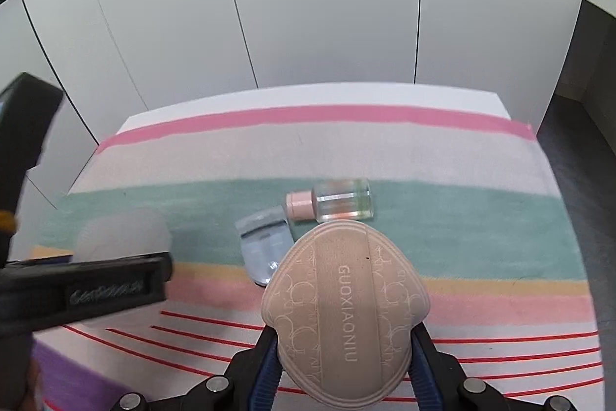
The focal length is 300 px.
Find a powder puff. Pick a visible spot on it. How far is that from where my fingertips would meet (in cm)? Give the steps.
Where the fingertips would meet: at (344, 332), depth ≈ 12.9 cm
Powder puff: at (345, 317), depth ≈ 10.6 cm
Forward = object depth − fingertip depth = 10.6 − 12.9 = -2.3 cm
Right of the fingertips ≈ 0.0 cm
Down from the fingertips ≈ -1.2 cm
Total distance = √(forward² + right² + down²) = √((-2.3)² + 0.0² + (-1.2)²) = 2.6 cm
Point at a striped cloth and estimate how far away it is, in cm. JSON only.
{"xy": [439, 244], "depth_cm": 21.0}
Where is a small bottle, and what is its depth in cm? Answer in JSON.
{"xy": [340, 199], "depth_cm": 22.0}
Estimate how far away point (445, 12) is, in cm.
54.9
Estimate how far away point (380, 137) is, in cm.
27.3
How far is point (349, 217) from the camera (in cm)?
22.0
